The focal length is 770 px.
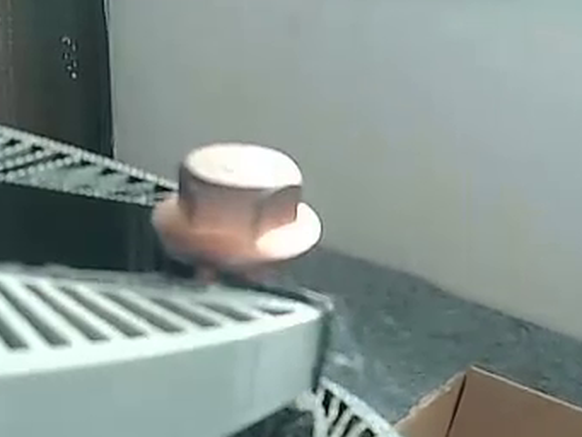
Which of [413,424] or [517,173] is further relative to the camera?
[517,173]

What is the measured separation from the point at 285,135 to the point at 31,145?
520mm

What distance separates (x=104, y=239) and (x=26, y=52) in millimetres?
655

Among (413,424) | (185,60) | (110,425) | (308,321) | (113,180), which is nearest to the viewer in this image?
(110,425)

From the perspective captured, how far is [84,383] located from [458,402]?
0.324 metres

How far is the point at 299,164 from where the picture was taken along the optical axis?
642 mm

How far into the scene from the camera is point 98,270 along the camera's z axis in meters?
0.120

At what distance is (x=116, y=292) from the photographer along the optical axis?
3.63 inches

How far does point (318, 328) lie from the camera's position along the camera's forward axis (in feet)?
0.344

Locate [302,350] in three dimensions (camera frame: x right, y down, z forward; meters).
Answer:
(0.002, 0.017, 0.101)

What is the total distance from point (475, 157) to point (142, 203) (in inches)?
17.45

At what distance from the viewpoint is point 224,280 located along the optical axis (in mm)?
107

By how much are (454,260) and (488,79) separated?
13.2 centimetres

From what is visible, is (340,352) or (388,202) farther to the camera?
(388,202)

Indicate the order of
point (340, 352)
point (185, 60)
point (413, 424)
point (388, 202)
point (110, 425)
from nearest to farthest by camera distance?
point (110, 425) < point (413, 424) < point (340, 352) < point (388, 202) < point (185, 60)

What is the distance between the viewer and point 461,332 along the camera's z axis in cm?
51.6

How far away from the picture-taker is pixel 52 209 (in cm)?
11.6

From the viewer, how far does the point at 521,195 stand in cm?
51.7

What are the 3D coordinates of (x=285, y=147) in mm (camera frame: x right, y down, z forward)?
(-4, -60, 647)

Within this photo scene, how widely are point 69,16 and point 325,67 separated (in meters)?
0.281

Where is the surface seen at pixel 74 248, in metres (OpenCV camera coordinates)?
(-0.034, 0.005, 0.118)

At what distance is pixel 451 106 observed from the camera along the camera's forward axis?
53.6 centimetres

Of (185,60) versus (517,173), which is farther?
(185,60)
